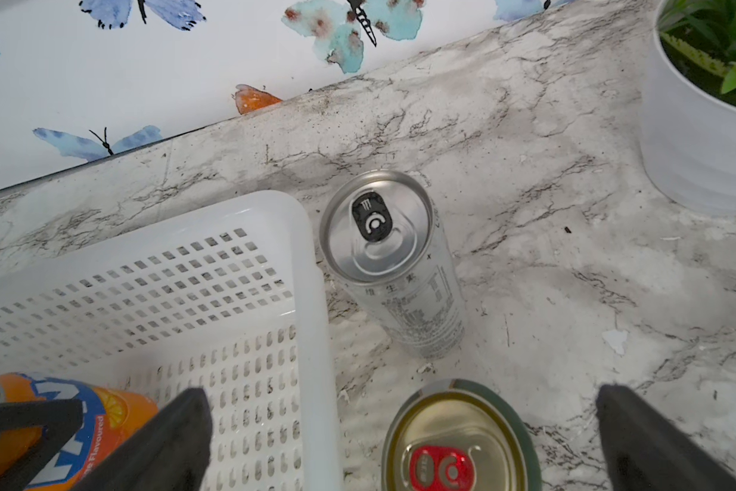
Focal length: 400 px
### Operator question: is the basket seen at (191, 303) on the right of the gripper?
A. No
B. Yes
A

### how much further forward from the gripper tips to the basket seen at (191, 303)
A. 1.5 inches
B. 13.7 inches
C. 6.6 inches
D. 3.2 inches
C

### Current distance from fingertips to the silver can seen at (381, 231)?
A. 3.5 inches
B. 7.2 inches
A

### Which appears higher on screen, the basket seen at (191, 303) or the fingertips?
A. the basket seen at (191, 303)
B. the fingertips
A

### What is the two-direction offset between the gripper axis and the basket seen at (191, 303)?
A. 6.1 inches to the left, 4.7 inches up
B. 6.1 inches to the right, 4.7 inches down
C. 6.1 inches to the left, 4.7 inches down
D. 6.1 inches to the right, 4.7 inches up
C

